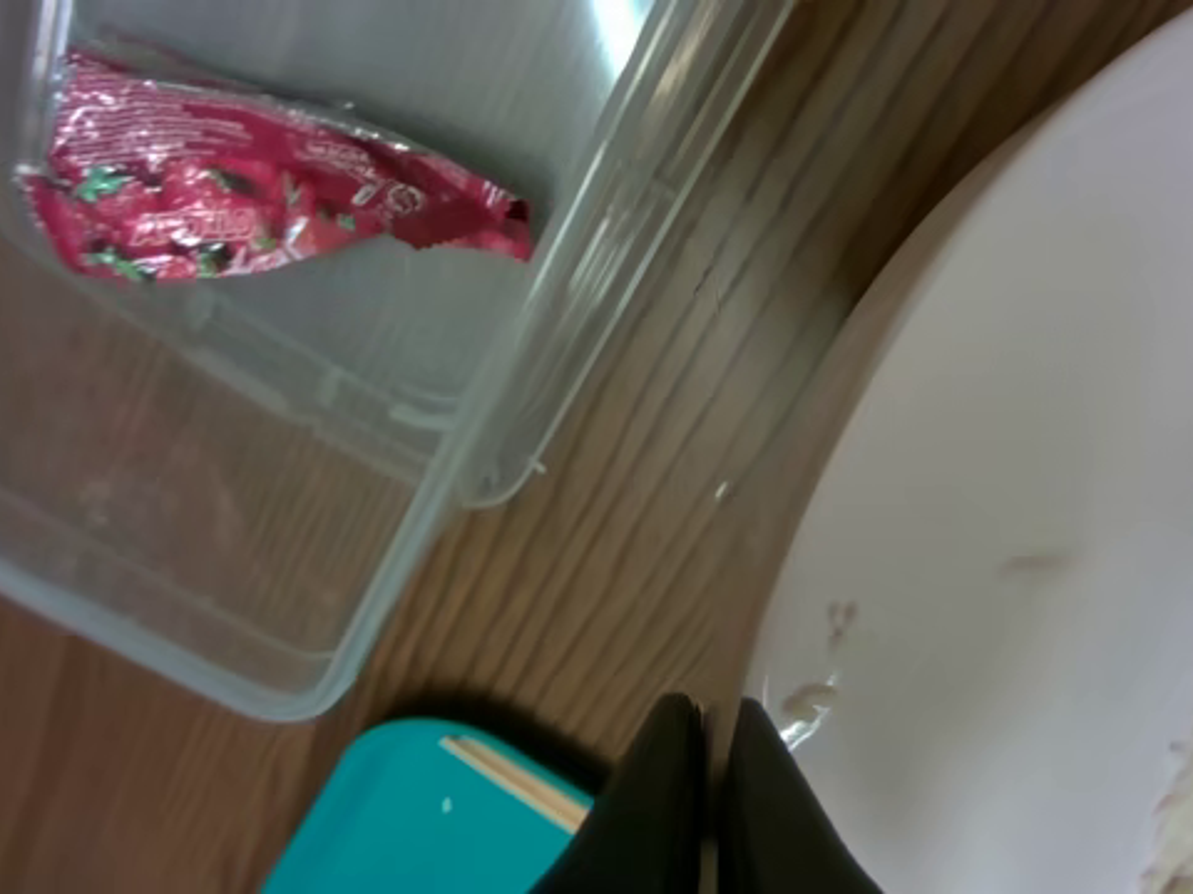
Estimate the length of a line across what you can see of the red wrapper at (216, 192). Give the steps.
Physical size ≈ 12.2 cm
Endpoints: (51, 156), (522, 260)
Size in the image = √((522 - 51)² + (260 - 156)²) = 482 px
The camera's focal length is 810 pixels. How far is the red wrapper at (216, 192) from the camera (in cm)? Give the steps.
Depth = focal length × physical size / size in the image = 810 × 12.2 / 482 = 20.5 cm
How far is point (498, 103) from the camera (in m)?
0.218
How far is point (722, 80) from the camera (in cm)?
20.7
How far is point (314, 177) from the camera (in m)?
0.203
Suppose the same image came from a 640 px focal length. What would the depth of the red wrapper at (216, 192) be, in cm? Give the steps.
Depth = focal length × physical size / size in the image = 640 × 12.2 / 482 = 16.2 cm
